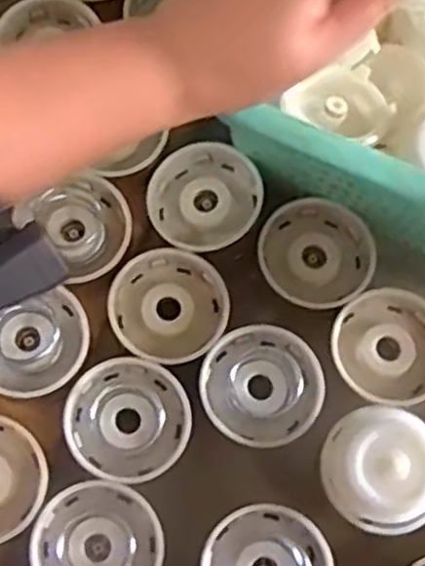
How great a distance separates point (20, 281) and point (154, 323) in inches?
4.34

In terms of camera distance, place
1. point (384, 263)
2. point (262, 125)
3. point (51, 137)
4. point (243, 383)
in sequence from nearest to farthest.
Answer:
point (51, 137) < point (262, 125) < point (243, 383) < point (384, 263)

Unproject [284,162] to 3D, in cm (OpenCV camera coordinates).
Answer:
(4.0, -6.7, 41.5)

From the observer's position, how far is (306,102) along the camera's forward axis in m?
0.412

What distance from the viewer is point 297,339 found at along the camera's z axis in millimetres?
415

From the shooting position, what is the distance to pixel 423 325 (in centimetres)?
43.0

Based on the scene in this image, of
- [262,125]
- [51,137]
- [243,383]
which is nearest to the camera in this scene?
[51,137]

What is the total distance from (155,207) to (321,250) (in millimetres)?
102

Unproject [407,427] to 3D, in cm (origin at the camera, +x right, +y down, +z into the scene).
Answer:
(10.0, 7.5, 37.7)

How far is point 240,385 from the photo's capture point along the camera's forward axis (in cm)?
40.4

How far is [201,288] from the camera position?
1.413 feet

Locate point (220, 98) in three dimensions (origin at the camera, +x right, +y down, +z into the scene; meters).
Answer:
(0.003, -0.080, 0.323)

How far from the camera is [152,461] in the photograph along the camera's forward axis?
15.38 inches

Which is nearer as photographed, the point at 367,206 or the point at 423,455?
the point at 423,455

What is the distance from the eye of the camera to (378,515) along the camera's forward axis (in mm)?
371

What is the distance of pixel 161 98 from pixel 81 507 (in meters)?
0.218

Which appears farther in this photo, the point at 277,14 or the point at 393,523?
the point at 393,523

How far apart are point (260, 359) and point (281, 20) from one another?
18.3 cm

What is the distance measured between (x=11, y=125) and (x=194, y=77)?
3.13 inches

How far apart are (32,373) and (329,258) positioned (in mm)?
183

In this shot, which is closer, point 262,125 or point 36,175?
point 36,175

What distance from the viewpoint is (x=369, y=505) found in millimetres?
369

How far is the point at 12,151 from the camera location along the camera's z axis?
0.298 meters
